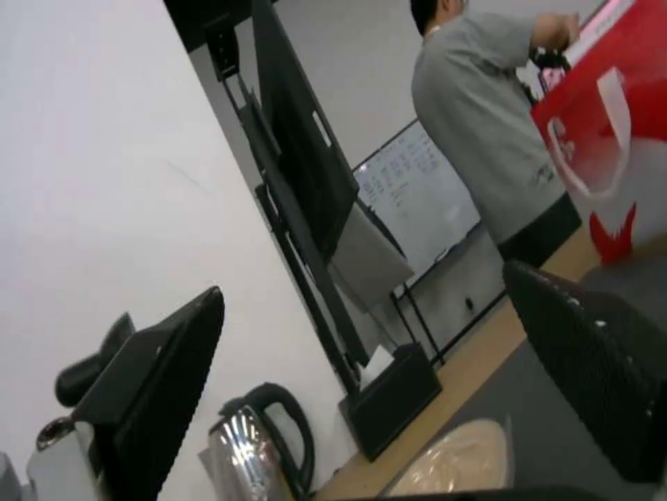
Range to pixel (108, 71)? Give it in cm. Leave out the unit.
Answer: 84.7
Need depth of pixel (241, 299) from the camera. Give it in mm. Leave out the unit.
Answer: 823
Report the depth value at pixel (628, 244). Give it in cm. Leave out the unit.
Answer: 63.0
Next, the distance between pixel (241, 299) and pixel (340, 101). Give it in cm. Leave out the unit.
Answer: 260.7
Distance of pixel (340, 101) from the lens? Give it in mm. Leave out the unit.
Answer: 3146
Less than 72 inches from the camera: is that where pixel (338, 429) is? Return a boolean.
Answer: True
